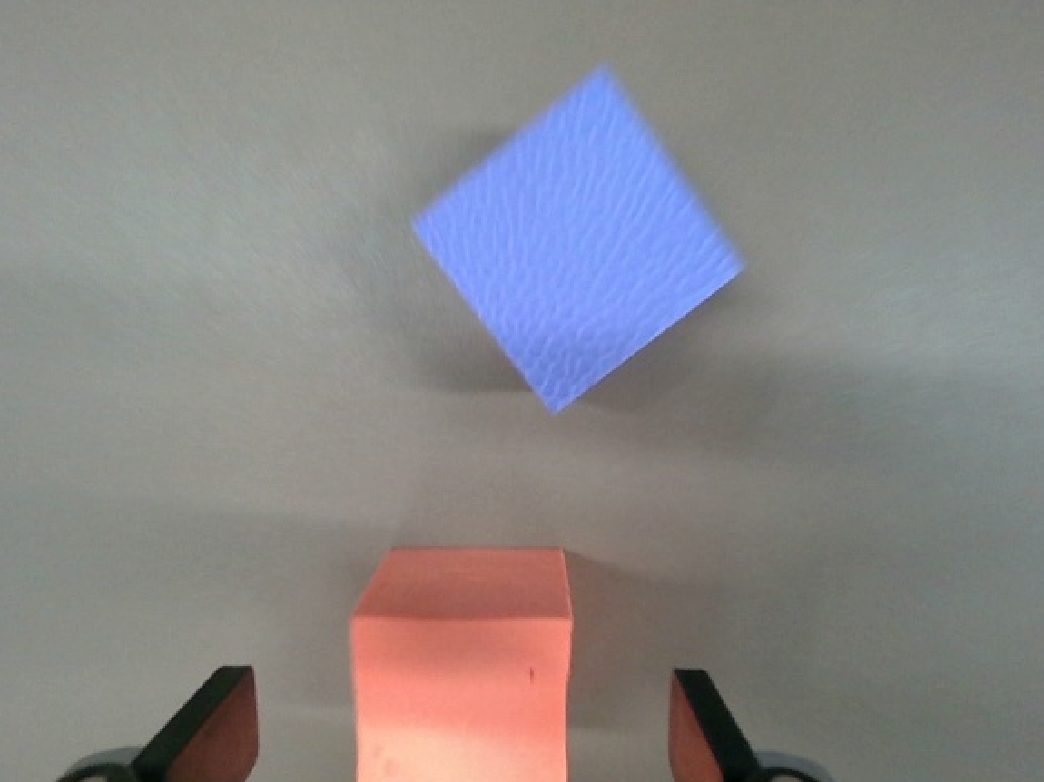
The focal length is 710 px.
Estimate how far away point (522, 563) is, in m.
0.237
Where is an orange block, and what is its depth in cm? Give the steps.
Position in the image: (463, 681)
Edges: (353, 682), (569, 682)
Span in pixels = 569 - 353 = 216 px
True span: about 6.3 cm
Distance from the camera = focal length * true span / span in pixels = 710 * 6.3 / 216 = 20.7 cm
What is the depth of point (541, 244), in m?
0.175
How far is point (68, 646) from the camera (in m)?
0.258
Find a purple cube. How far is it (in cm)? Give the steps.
Position in the image: (576, 238)
Edges: (479, 316), (675, 167)
Span in pixels = sqrt((675 - 479)^2 + (316 - 167)^2) = 246 px
True span: about 6.0 cm
Distance from the camera = focal length * true span / span in pixels = 710 * 6.0 / 246 = 17.3 cm
